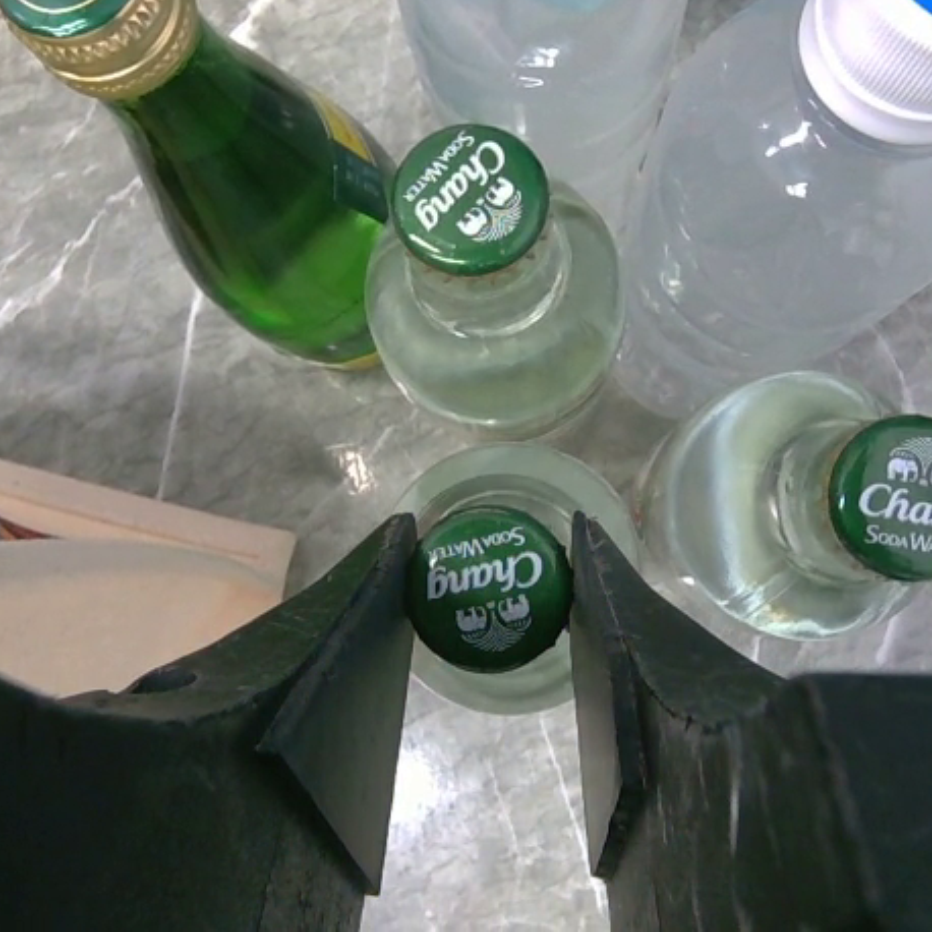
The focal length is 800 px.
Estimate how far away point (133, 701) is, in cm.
6.9
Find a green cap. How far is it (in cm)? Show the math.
Position in the image: (914, 489)
Opposite edges: (913, 416), (913, 580)
Size in the image = 580 - 416 = 164 px
Physical size ≈ 2.6 cm
Depth = focal length × physical size / size in the image = 800 × 2.6 / 164 = 12.7 cm
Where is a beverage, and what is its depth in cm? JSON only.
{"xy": [796, 505], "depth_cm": 14.2}
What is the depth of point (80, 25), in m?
0.12
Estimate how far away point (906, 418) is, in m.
0.13
